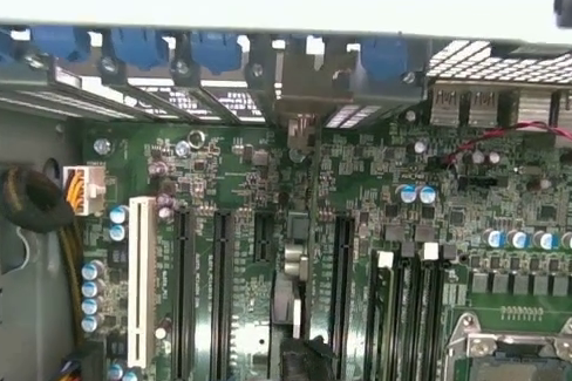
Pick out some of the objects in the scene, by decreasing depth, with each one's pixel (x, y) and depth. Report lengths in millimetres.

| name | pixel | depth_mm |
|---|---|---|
| black memory slot | [183, 332] | 241 |
| blue capacitor | [89, 324] | 235 |
| blue capacitor | [117, 232] | 232 |
| blue capacitor | [118, 215] | 232 |
| black memory slot | [345, 225] | 229 |
| white expansion slot | [142, 228] | 228 |
| blue capacitor | [408, 194] | 227 |
| blue capacitor | [427, 195] | 227 |
| blue plastic clip | [70, 43] | 115 |
| blue plastic clip | [219, 53] | 115 |
| blue plastic clip | [383, 59] | 113 |
| blue plastic clip | [141, 48] | 113 |

